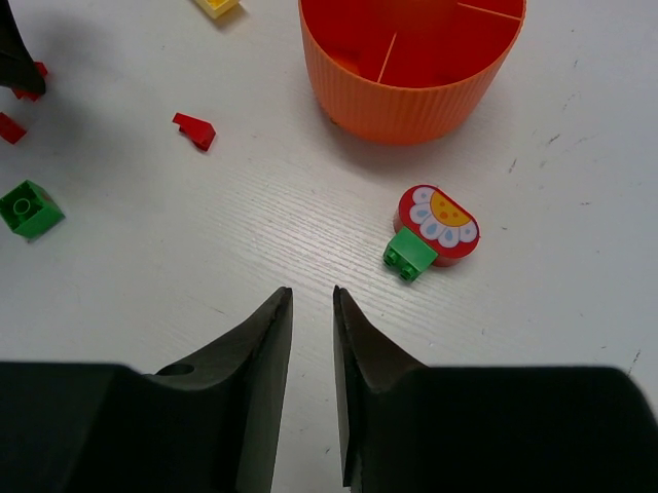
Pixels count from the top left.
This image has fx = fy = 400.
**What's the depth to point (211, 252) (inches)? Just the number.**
12.6

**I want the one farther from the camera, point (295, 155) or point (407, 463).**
point (295, 155)

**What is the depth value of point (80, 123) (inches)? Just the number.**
13.8

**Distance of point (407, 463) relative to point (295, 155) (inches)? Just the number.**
12.4

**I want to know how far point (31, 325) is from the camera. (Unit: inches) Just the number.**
12.2

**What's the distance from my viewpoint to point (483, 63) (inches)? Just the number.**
11.2

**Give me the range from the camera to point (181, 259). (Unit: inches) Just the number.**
12.6

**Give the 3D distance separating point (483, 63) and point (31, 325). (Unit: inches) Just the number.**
15.5

